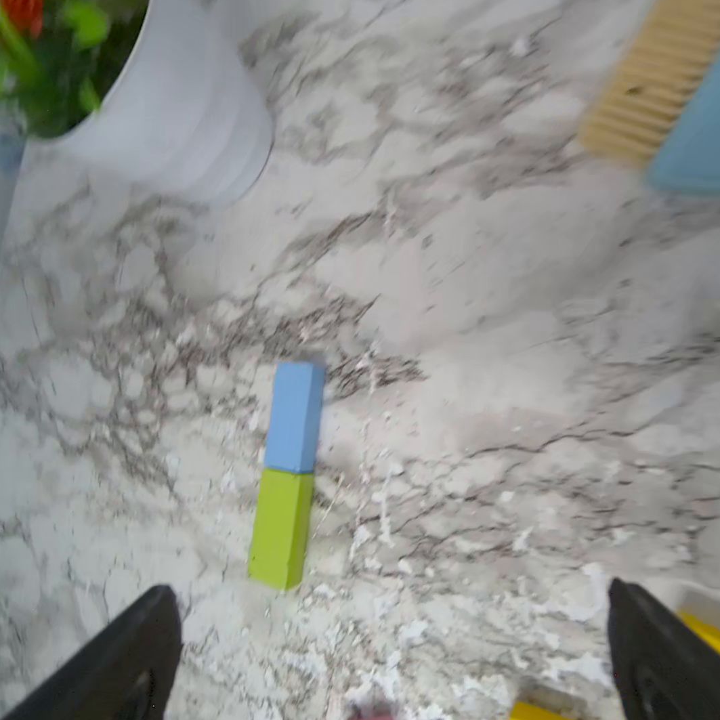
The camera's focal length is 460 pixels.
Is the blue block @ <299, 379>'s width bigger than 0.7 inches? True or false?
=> true
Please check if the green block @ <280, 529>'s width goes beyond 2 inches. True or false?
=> false
